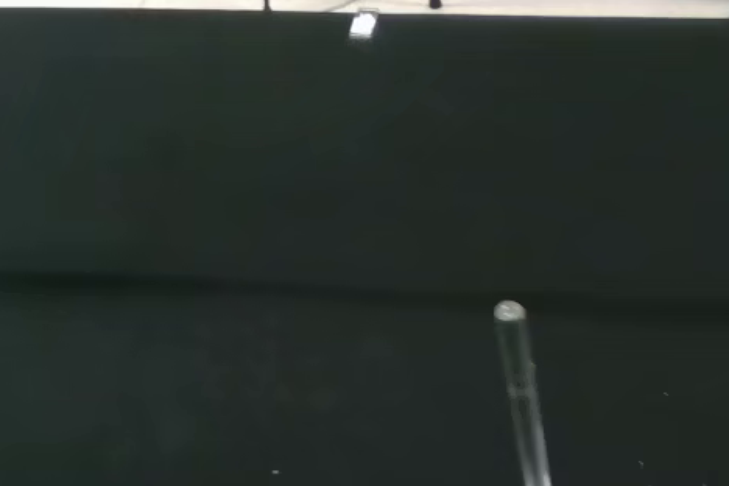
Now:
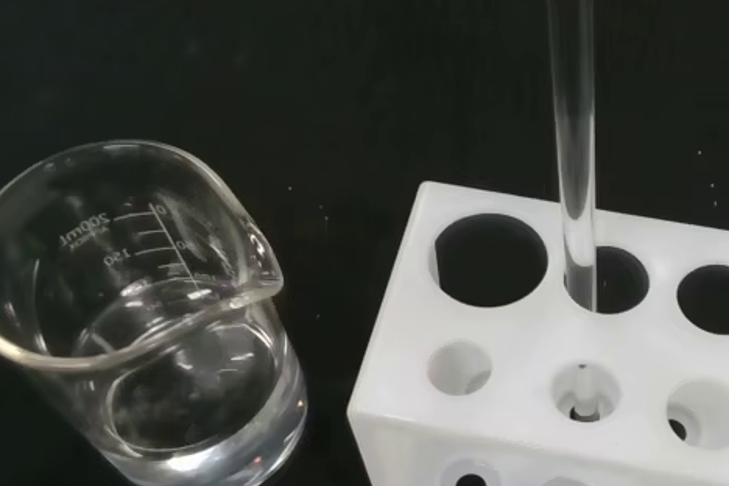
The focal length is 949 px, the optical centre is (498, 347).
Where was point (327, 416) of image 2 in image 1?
out of view
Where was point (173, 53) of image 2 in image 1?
[269, 395]
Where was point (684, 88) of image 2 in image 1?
[630, 415]
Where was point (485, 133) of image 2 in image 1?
[490, 450]
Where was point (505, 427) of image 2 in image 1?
out of view
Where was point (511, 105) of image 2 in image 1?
[508, 429]
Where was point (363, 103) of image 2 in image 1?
[404, 429]
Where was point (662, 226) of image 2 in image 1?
out of view
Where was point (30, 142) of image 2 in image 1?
[168, 465]
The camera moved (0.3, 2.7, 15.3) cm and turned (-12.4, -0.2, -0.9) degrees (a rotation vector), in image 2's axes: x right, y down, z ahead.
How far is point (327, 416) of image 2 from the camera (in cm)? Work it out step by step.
In image 1: out of view, so can't triangulate
Depth by eye ~ 31.6 cm
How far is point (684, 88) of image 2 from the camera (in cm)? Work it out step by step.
In image 1: (630, 415)
Lens distortion: small
Without the rotation = (630, 415) rotated by (12.4, 0.2, 0.9) degrees = (635, 211)
Shift in y = 211 - 88 = 123 px
Pixels from centre = 211 - 347 = -136 px
Depth = (focal length * move down - pixels from centre * move ahead) / shift = (949 * 2.7 - (-136) * 15.3) / 123 = (2562.3 - (-2080.8)) / 123 = 4643.1 / 123 = 37.7 cm
